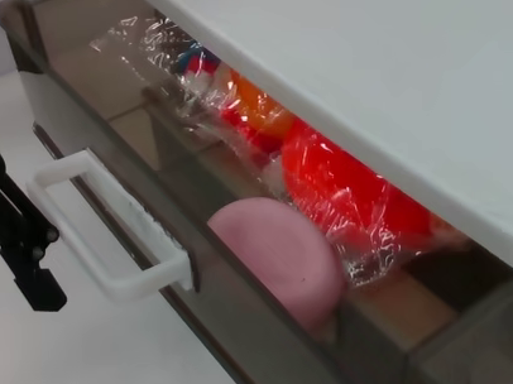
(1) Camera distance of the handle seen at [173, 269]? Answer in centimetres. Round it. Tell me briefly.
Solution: Relative to the camera, the handle seen at [173, 269] sits at a depth of 33cm.
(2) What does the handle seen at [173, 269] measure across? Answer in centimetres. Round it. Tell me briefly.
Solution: The span of the handle seen at [173, 269] from edge to edge is 4cm.
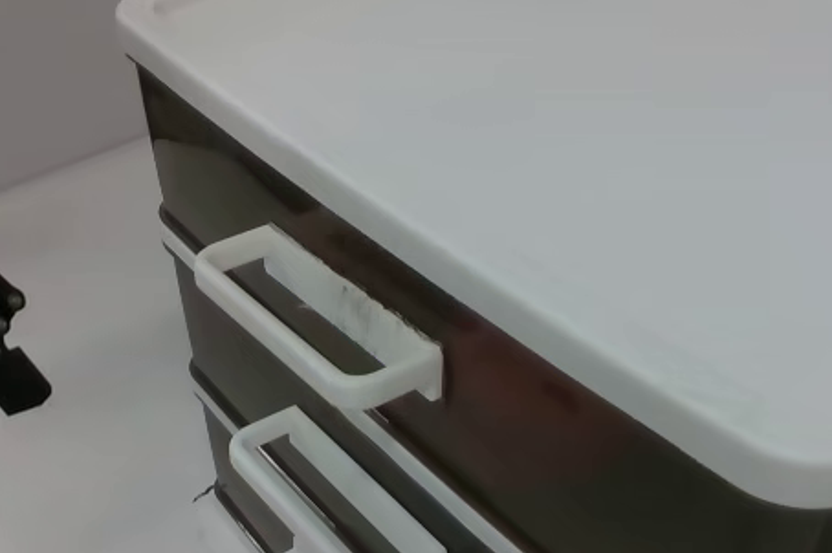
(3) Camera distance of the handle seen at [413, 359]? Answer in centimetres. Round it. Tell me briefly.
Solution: Relative to the camera, the handle seen at [413, 359] sits at a depth of 35cm.
